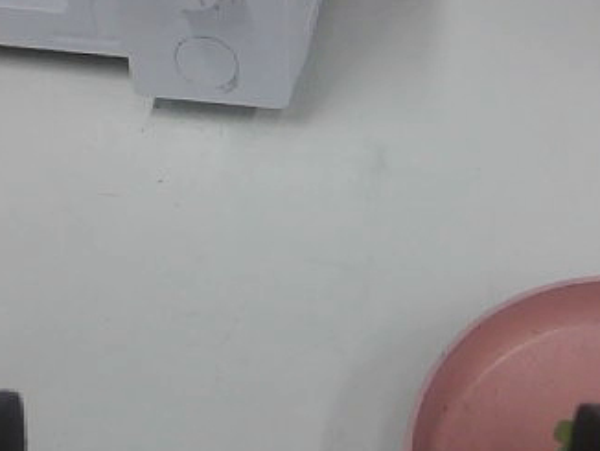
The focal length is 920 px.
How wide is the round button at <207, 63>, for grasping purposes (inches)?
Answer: 1.3 inches
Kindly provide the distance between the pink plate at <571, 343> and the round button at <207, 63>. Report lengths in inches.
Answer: 9.5 inches
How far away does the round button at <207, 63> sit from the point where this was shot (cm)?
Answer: 50.5 centimeters
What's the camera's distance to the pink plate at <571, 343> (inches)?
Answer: 16.0 inches
